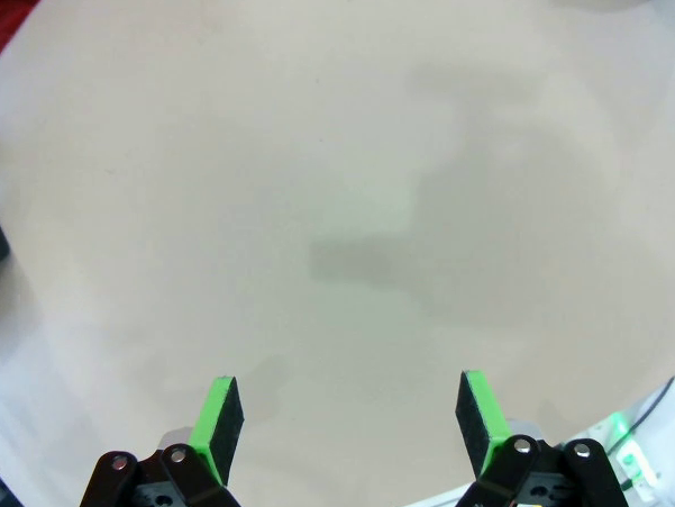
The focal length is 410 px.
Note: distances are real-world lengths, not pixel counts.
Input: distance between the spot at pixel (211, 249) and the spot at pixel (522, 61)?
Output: It comes to 10 inches.
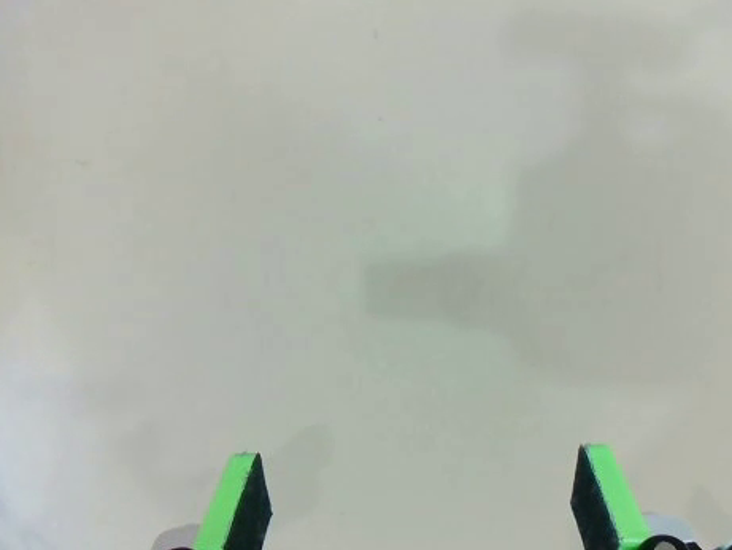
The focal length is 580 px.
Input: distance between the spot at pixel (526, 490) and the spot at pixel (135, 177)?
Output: It comes to 11 inches.
